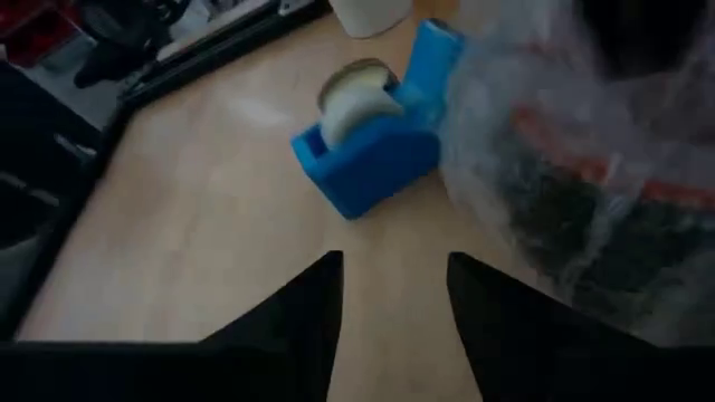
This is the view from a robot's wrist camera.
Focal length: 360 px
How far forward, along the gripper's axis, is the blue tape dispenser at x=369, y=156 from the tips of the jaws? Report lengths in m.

0.117

